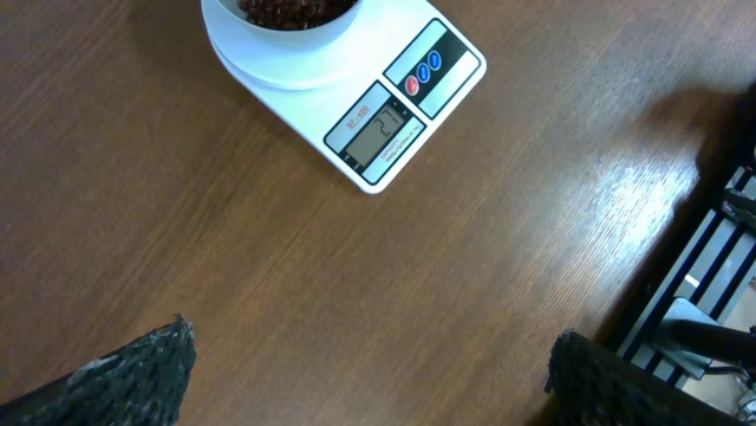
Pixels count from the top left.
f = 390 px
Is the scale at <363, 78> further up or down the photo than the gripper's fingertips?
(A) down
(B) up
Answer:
(B) up
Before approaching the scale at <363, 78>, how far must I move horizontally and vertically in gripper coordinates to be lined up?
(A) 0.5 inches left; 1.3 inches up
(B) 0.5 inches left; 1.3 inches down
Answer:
(A) 0.5 inches left; 1.3 inches up
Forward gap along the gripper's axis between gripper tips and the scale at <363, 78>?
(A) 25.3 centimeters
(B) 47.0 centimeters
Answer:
(A) 25.3 centimeters
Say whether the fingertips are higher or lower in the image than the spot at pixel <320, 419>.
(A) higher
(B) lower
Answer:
(A) higher
